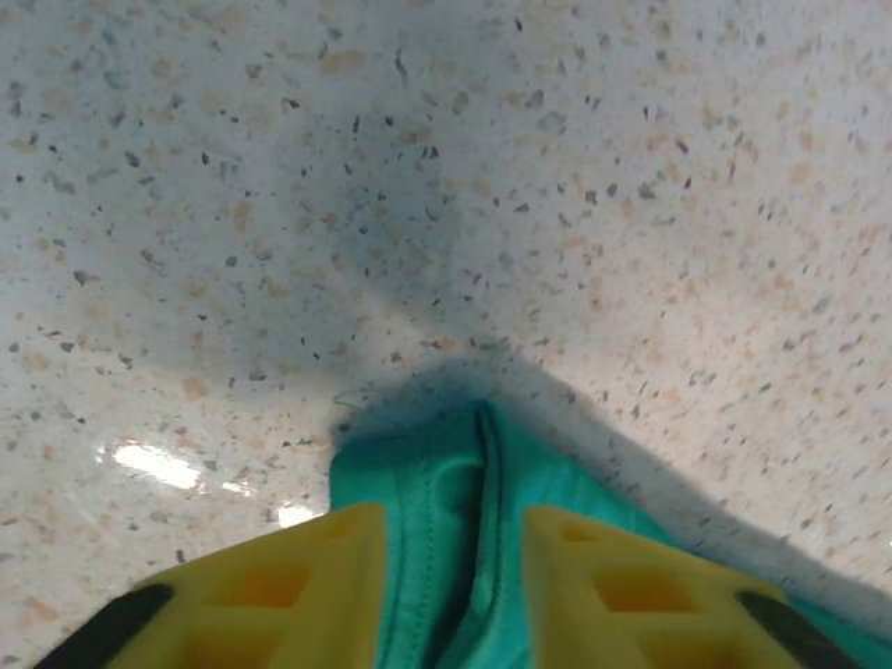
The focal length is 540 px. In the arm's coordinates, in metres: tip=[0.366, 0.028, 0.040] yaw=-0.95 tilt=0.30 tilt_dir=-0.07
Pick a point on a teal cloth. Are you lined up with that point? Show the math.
Teal cloth: pixel (453, 481)
Spot straight below the gripper: (440, 491)
Error right in the picture ~ 0.003 m
Error up in the picture ~ 0.002 m
Picture right, in the arm's axes = (cos(yaw), sin(yaw)) = (cos(-0.95), sin(-0.95)) = (0.582, -0.813)
Picture up, in the arm's axes = (-sin(yaw), cos(yaw)) = (0.813, 0.582)
Move = error right * picture right + error up * picture up = 0.003 * (0.582, -0.813) + 0.002 * (0.813, 0.582) = (0.003, -0.001) m
Target = tip + move = (0.366, 0.028) + (0.003, -0.001) = (0.369, 0.027) m
Length of the move = sqrt(0.003**2 + (-0.001)**2) = 0.003 m
Lined up (within 0.02 m)? 0.003 < 0.02, so yes
